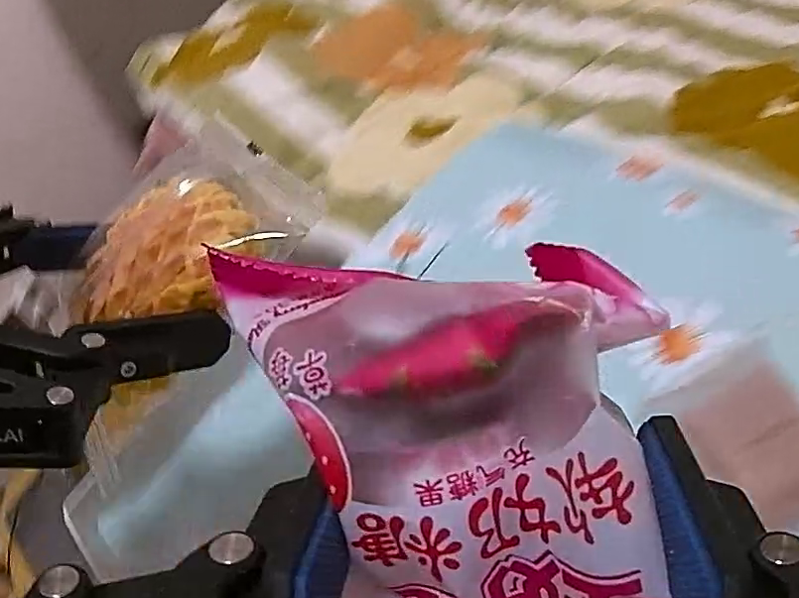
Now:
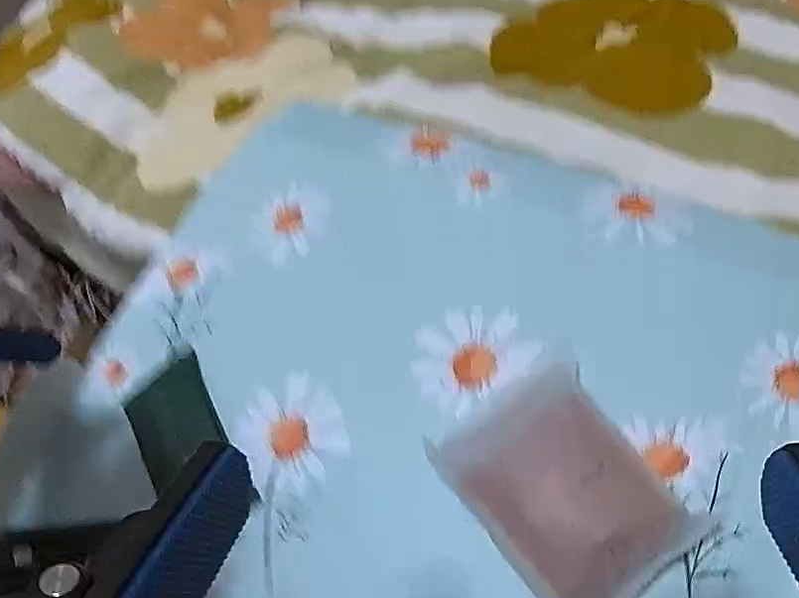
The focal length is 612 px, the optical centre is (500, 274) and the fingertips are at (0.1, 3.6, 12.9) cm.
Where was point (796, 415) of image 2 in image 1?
out of view
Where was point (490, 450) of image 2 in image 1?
[683, 408]
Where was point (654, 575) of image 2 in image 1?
out of view
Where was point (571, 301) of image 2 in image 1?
[761, 302]
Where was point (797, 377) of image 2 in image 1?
out of view
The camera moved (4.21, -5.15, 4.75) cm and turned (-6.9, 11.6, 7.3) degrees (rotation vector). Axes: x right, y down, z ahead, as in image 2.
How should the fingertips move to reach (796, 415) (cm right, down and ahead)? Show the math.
Match in image 1: out of view, so can't triangulate
Estimated depth ≈ 24.8 cm
Right of the camera ≈ 13.4 cm
Down from the camera ≈ 6.4 cm
Offset = (right, down, depth) − fingertips = (13.4, 6.4, 24.8) − (0.1, 3.6, 12.9) = (13.3, 2.8, 11.9) cm
Between the fingers? no
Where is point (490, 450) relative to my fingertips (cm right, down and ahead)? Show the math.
Match in image 1: (683, 408)
Lens distortion: small
With the camera's turn undone = (683, 408) rotated by (6.9, -11.6, -7.3) degrees = (562, 313)
Parallax in y = 313 − 450 = -137 px
Pixels from centre = 313 − 274 = 39 px
Depth = (focal length × move down − pixels from centre × move ahead) ÷ parallax = (612 × (-5.15) − 39 × 4.75) ÷ (-137) = (-3151.8 − 185.25) ÷ (-137) = -3337.05 ÷ (-137) = 24.4 cm
Right of the camera ≈ -0.4 cm
Down from the camera ≈ 7.3 cm
Offset = (right, down, depth) − fingertips = (-0.4, 7.3, 24.4) − (0.1, 3.6, 12.9) = (-0.5, 3.7, 11.5) cm
Between the fingers? no
